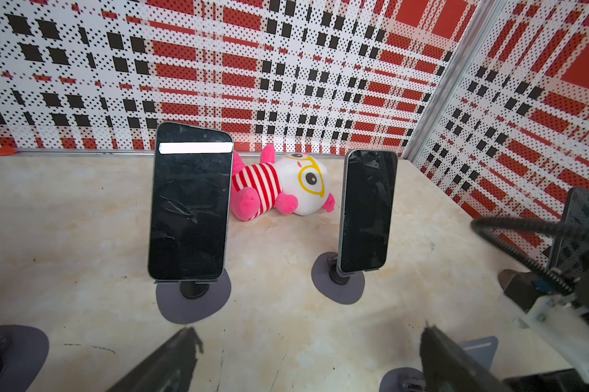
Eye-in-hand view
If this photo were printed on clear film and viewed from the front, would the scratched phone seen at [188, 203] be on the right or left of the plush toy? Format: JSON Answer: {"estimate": "left"}
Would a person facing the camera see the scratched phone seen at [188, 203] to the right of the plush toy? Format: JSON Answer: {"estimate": "yes"}
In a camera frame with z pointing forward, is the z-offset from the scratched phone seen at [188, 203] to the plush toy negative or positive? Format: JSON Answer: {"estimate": "positive"}
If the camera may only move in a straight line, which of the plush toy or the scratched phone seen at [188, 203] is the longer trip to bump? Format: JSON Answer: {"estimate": "the plush toy"}
